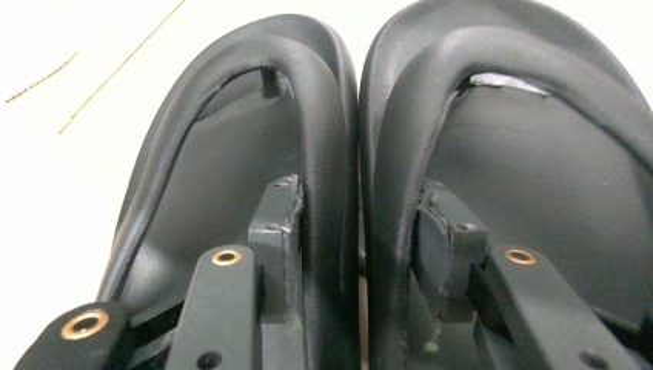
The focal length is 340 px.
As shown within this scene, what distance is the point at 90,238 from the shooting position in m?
0.189

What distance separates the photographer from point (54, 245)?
0.191 meters

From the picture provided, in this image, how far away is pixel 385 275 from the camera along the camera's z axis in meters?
0.087

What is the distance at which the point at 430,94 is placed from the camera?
9.5 cm

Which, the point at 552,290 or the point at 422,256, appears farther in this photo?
the point at 422,256

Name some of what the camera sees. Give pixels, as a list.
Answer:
- black sandals (347, 154)

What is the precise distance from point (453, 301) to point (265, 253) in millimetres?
43

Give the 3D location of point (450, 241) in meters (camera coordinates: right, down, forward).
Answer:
(0.027, 0.012, 0.073)

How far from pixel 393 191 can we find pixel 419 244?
0.61 inches

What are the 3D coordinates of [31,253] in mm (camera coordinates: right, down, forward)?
(-169, 40, 191)

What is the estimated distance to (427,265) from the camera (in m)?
0.081

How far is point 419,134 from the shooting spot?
0.302ft

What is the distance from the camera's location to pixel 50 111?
9.95 inches

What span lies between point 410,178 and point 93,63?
11.82 inches

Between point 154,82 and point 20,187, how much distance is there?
0.111 metres

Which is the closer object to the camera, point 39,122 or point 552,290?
point 552,290

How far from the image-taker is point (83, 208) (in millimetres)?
201

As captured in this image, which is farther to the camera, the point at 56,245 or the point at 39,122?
the point at 39,122
